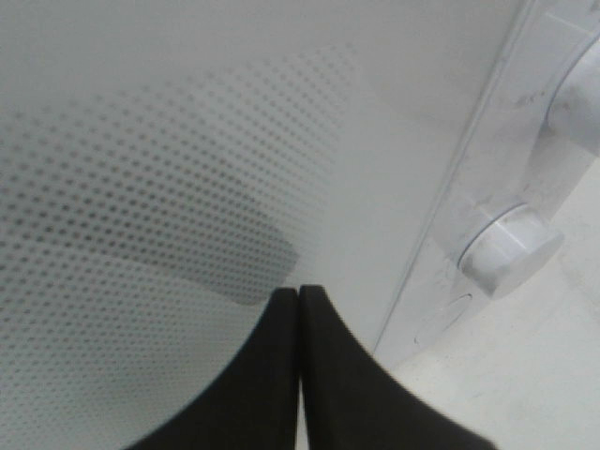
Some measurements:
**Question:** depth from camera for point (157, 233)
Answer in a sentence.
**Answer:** The depth is 9.6 centimetres.

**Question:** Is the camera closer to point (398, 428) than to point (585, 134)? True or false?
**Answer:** true

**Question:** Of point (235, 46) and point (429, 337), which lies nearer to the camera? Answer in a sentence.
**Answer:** Point (235, 46) is the nearer one.

